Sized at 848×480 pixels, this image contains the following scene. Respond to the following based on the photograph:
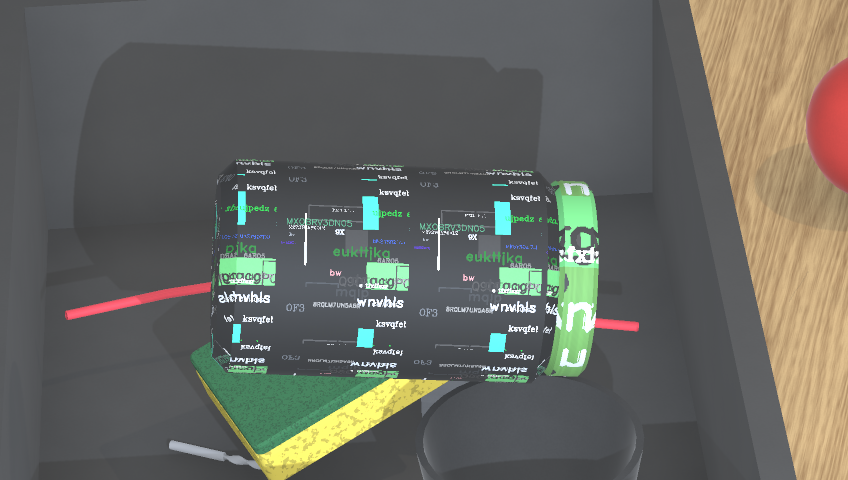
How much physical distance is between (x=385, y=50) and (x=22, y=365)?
250mm

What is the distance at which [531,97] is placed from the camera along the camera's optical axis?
1705 mm

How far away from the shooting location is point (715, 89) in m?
1.81

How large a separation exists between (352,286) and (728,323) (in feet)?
0.47

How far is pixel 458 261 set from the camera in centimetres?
143.7

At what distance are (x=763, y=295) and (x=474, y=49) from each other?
0.17m

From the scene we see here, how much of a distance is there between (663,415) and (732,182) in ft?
0.60

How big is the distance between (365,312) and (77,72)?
0.978 ft

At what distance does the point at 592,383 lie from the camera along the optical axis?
4.887 ft

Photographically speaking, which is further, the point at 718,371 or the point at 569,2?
the point at 569,2

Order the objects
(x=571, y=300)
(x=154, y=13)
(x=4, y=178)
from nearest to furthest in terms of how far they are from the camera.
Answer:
1. (x=571, y=300)
2. (x=4, y=178)
3. (x=154, y=13)

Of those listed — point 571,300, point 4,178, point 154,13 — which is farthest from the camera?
point 154,13

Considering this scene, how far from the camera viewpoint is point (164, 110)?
1.70 meters

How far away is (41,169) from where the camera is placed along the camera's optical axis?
5.610 ft

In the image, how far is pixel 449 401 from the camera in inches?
58.48

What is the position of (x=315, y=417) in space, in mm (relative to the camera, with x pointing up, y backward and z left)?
(-71, -1532, 43)

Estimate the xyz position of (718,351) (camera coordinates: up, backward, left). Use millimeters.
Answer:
(-43, -1492, -115)

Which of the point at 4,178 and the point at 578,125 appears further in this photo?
the point at 578,125

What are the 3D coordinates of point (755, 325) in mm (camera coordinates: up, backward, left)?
(-32, -1452, -126)

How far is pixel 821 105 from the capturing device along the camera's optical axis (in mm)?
1707

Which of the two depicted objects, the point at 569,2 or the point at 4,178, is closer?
the point at 4,178

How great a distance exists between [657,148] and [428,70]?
107 millimetres

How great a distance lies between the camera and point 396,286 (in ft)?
4.71
